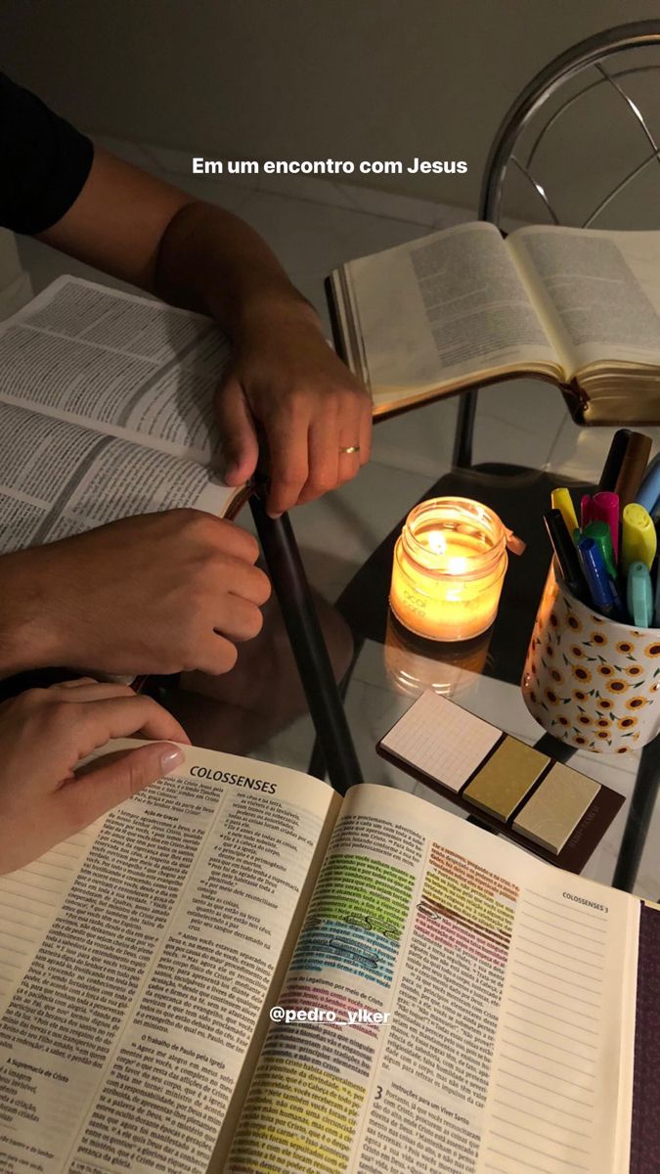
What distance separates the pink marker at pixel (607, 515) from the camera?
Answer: Approximately 72.2 cm
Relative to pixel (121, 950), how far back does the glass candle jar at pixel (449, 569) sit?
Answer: Approximately 14.9 cm
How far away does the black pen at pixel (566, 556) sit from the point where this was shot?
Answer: Approximately 72.8 cm
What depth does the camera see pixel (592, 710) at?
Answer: Approximately 74.9 cm
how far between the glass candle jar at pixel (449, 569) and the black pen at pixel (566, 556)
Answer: Approximately 9.5 cm
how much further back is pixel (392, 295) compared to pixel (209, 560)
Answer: Approximately 21.8 cm
